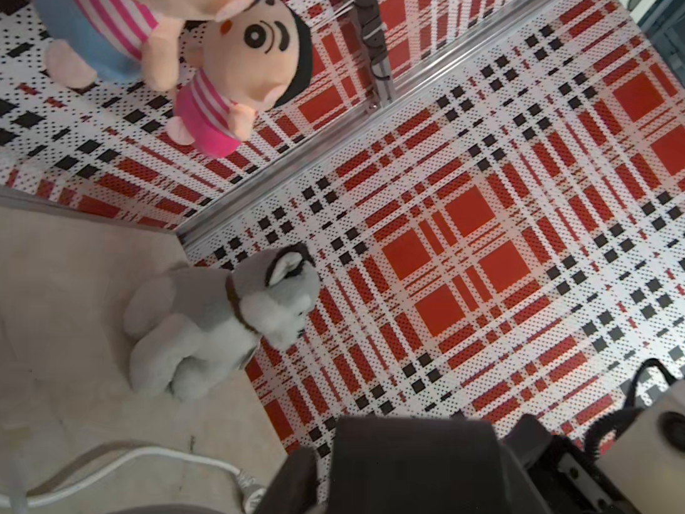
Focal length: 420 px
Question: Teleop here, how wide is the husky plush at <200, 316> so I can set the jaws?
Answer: 127 millimeters

